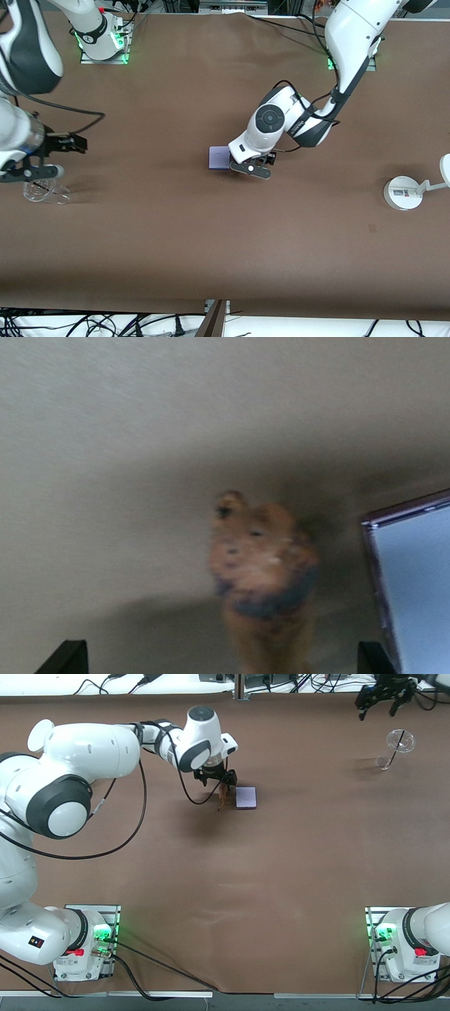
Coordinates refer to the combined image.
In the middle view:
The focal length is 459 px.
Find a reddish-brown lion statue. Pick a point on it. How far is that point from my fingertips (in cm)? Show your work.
Where the fingertips would meet: pixel (224, 652), depth ≈ 16.4 cm
Reddish-brown lion statue: pixel (268, 627), depth ≈ 14.8 cm
Ahead = object depth - fingertip depth = 14.8 - 16.4 = -1.6 cm
Right of the fingertips ≈ 1.5 cm
Down from the fingertips ≈ -1.4 cm
Straight-line distance = sqrt(ahead^2 + right^2 + down^2) = sqrt((-1.6)^2 + 1.5^2 + (-1.4)^2) = 2.6 cm
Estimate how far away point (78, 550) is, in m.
0.193
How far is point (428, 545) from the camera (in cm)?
19.2
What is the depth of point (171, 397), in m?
0.187
